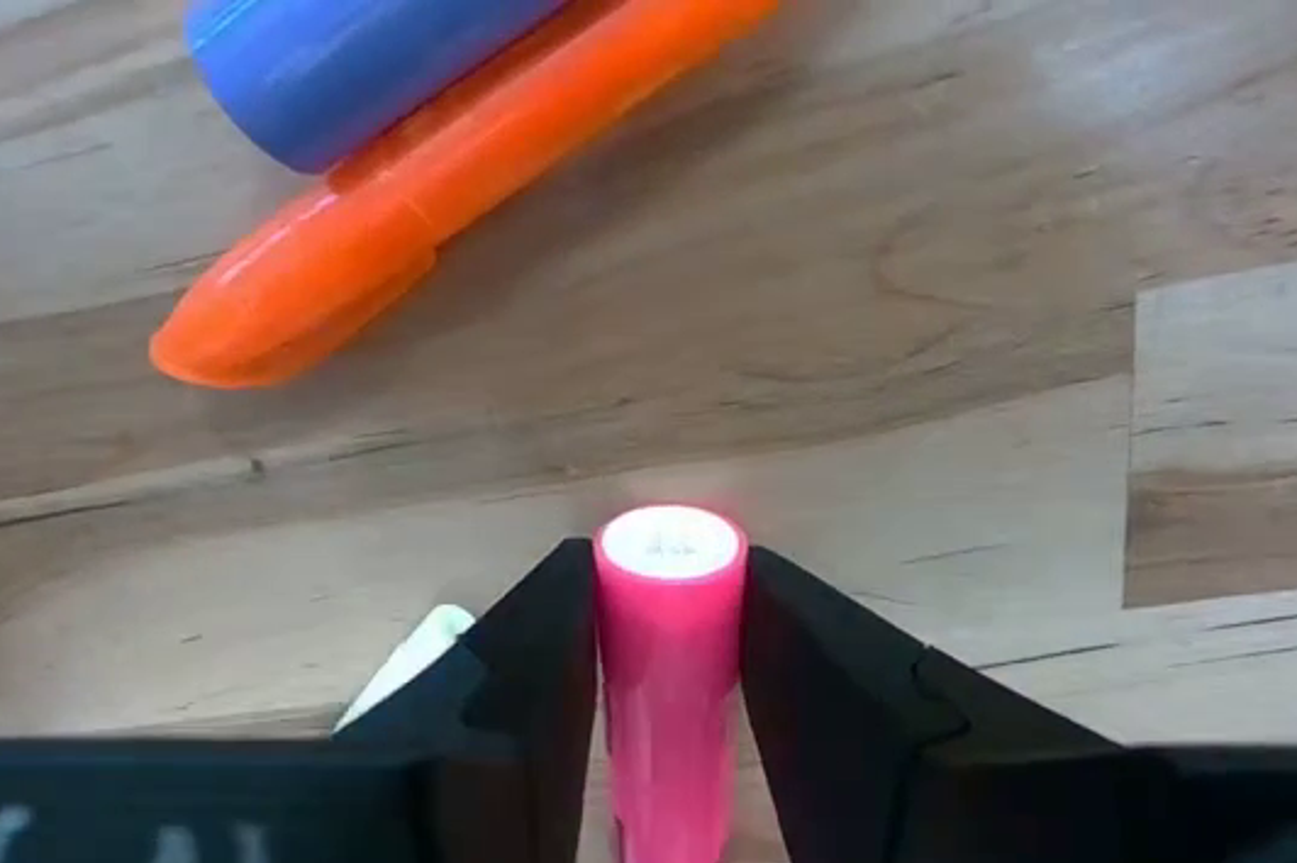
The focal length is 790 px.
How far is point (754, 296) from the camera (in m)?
0.087
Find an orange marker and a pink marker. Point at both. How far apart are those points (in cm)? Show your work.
Orange marker: pixel (327, 264), depth ≈ 8.0 cm
Pink marker: pixel (669, 547), depth ≈ 9.2 cm
Offset across the image ≈ 4.7 cm
Depth offset = 9.2 - 8.0 = 1.2 cm
Straight-line distance = √(offset across the image² + depth offset²) = √(4.7² + 1.2²) = 4.9 cm
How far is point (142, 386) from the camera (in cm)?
9.9
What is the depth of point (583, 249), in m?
0.087
